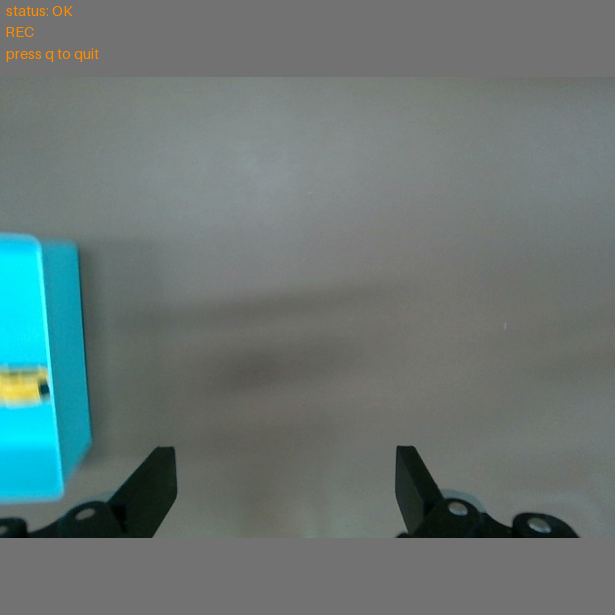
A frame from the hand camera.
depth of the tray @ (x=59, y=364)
446 millimeters

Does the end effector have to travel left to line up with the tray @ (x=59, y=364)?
Yes

